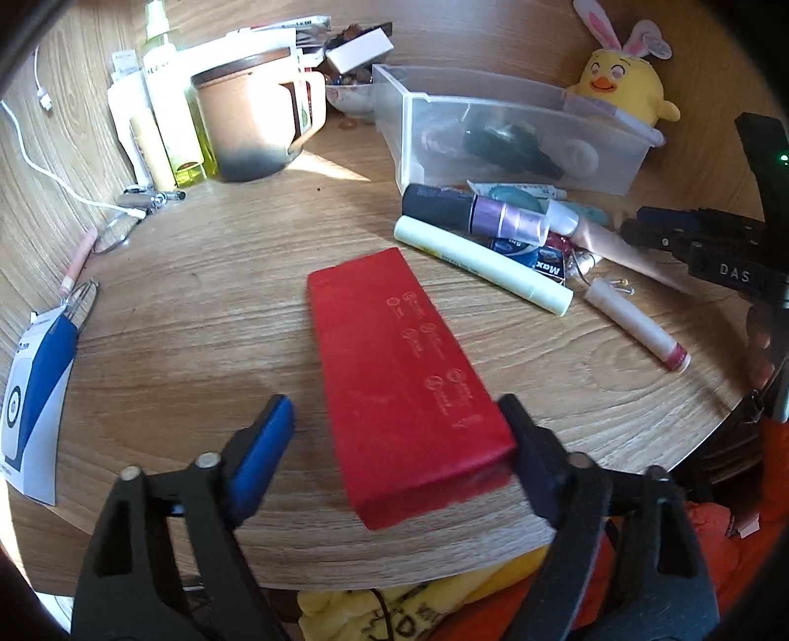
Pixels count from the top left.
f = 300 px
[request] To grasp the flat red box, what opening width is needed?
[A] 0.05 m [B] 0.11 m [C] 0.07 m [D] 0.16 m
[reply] A
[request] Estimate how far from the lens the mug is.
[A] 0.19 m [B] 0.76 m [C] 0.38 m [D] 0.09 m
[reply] A
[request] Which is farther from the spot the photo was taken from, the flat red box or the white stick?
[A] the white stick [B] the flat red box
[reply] A
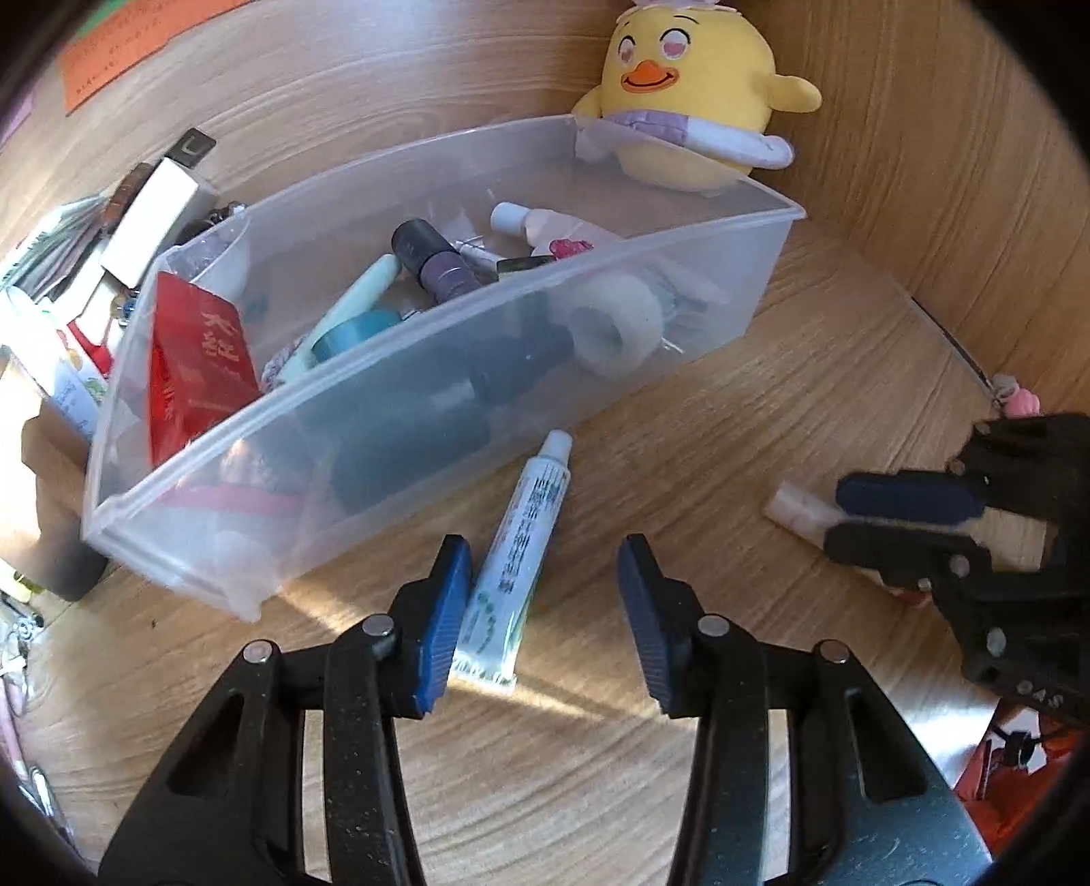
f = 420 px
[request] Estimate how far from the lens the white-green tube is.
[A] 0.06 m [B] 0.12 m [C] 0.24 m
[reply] B
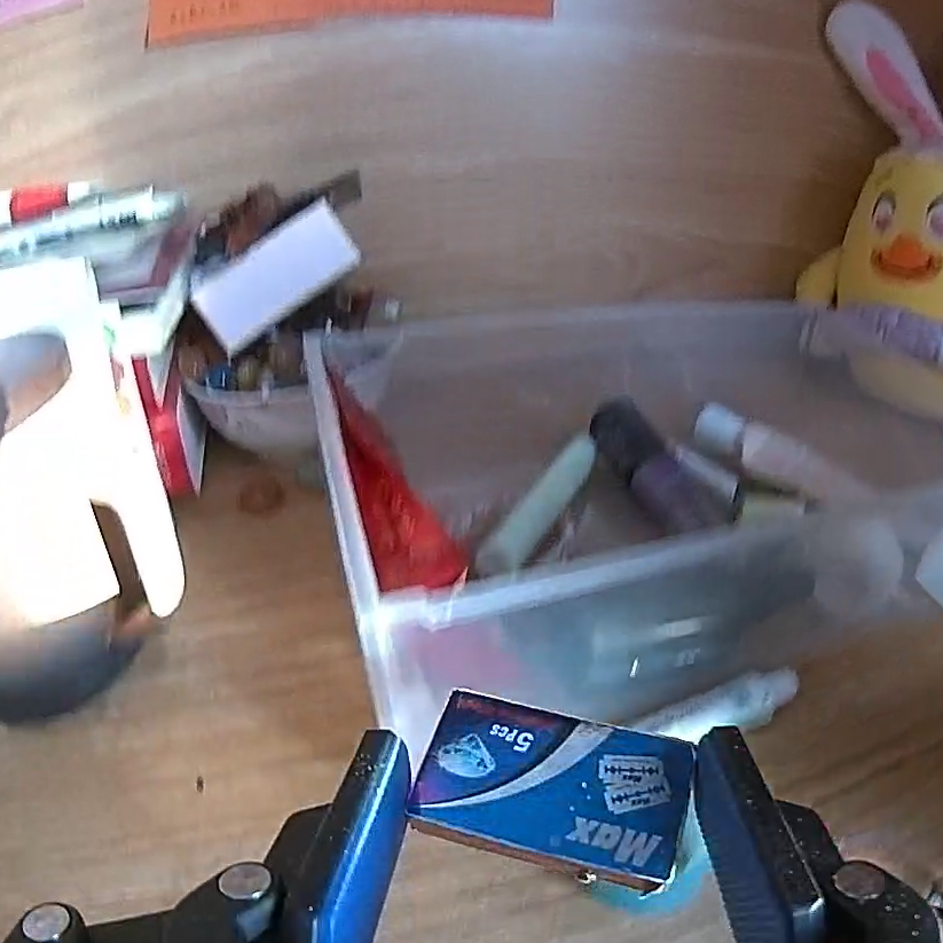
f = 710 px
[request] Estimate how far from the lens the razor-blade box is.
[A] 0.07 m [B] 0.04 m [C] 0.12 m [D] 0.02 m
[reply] C
